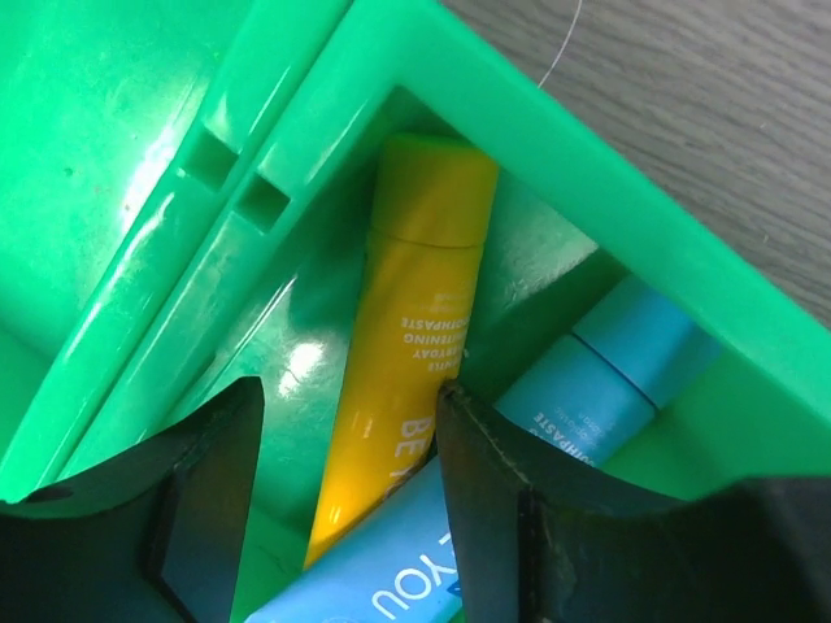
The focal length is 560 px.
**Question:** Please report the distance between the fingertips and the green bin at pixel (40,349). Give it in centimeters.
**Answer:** approx. 11.3 cm

